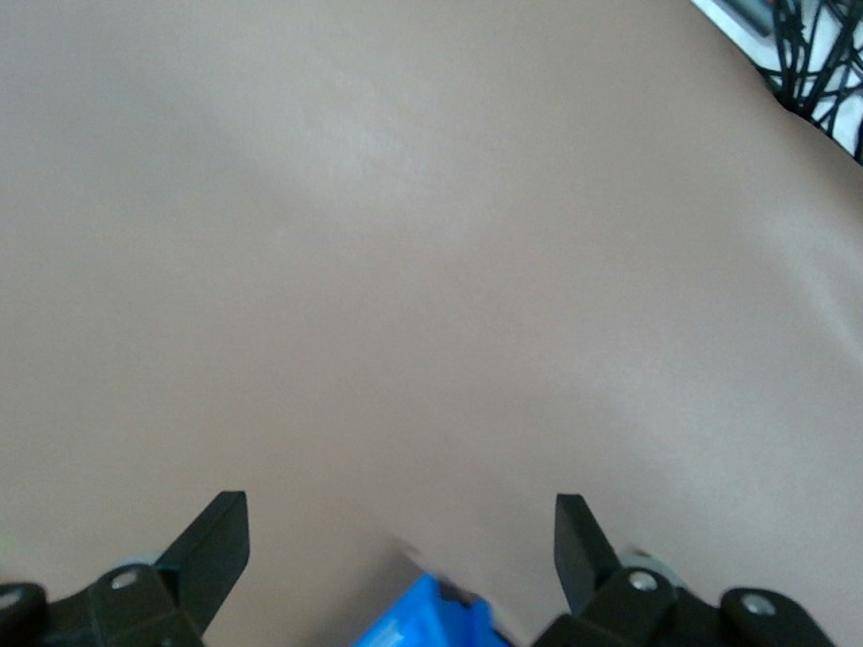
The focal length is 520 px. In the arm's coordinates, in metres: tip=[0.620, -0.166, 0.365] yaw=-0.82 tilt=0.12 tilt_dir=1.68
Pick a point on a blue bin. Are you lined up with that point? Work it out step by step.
Blue bin: pixel (424, 619)
Spot straight below the gripper: (461, 384)
Offset right in the image ≈ -0.033 m
Offset up in the image ≈ -0.202 m
Image right, in the arm's axes = (cos(yaw), sin(yaw)) = (cos(-0.82), sin(-0.82)) = (0.682, -0.731)
Image up, in the arm's axes = (-sin(yaw), cos(yaw)) = (0.731, 0.682)
Move = offset right × image right + offset up × image up = -0.033 × (0.682, -0.731) + (-0.202) × (0.731, 0.682) = (-0.170, -0.114) m
Target = tip + move = (0.620, -0.166) + (-0.170, -0.114) = (0.450, -0.280) m
Distance to move = √((-0.170)² + (-0.114)²) = 0.205 m
Lined up (within 0.02 m)? 0.205 ≥ 0.02, so no
